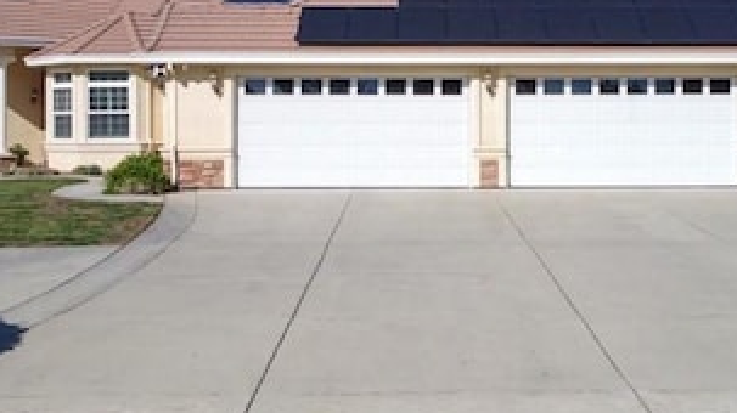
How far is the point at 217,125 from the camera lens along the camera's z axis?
2310cm

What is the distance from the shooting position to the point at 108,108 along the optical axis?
2549 cm

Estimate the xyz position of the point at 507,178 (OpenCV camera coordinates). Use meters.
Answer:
(2.76, -0.56, 22.92)

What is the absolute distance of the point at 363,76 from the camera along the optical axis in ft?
75.9

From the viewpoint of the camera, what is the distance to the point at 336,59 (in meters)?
22.6

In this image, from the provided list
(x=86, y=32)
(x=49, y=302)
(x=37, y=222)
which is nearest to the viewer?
(x=49, y=302)

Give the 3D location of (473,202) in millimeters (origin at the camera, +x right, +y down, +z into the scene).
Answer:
(1808, -66, 19898)

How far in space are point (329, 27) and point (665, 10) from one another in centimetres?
712

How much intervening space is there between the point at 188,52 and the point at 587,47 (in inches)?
309

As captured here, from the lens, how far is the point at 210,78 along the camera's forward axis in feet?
75.8

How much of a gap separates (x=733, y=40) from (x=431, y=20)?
6148 mm

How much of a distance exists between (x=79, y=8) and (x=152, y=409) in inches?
1010

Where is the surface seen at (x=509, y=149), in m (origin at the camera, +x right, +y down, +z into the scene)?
(2.83, -1.14, 23.01)

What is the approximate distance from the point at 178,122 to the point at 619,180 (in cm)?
880

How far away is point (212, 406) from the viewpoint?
285 inches

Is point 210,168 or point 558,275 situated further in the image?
point 210,168

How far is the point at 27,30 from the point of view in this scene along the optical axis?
2892 cm

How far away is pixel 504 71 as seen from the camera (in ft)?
75.2

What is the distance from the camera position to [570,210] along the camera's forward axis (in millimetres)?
18522

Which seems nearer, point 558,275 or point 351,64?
point 558,275

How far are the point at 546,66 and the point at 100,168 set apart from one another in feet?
33.4

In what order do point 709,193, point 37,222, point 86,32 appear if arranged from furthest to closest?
point 86,32, point 709,193, point 37,222
